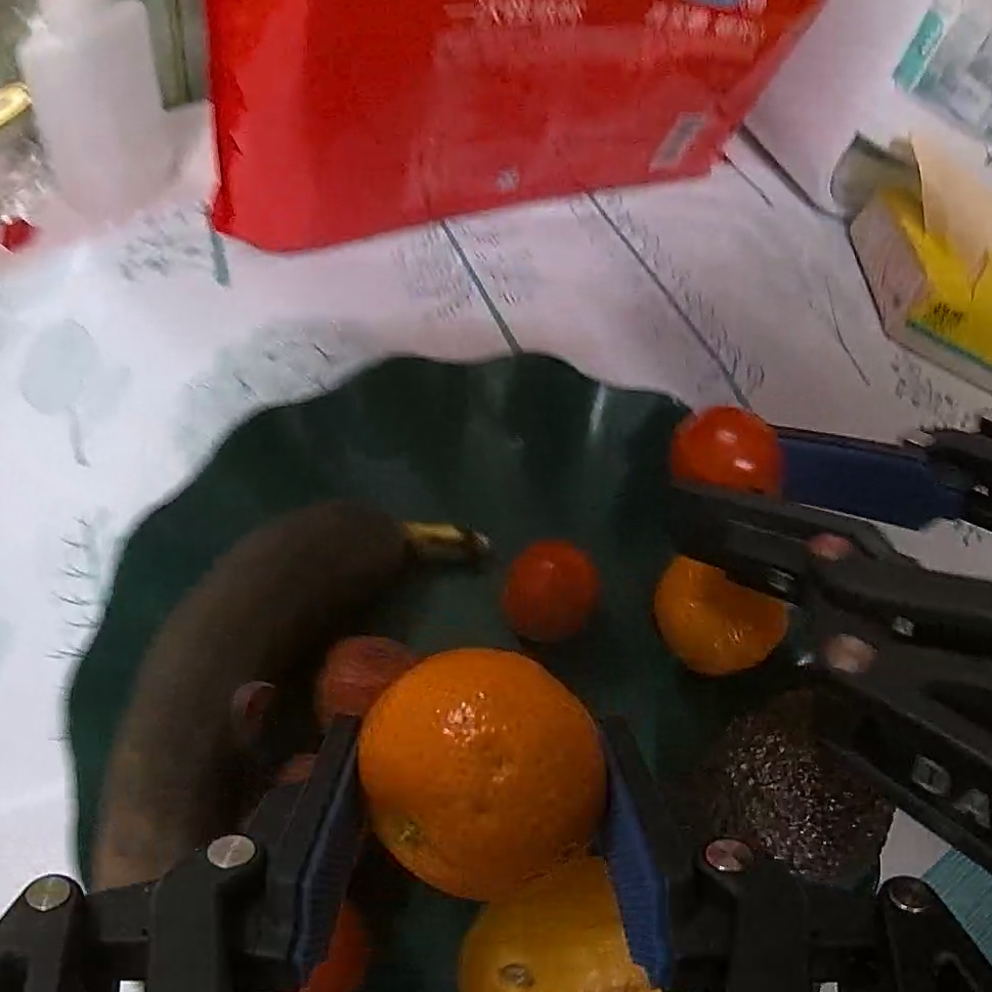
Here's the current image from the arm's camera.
Determine whether the orange @ <482, 762> is narrower than 5.2 cm. (yes/no)
Yes
Work out which of the orange @ <482, 762> and the yellow tissue pack @ <948, 295> is closer to the camera.
The orange
The green plate @ <511, 447> and the orange @ <482, 762>: distance?
About 12.7 cm
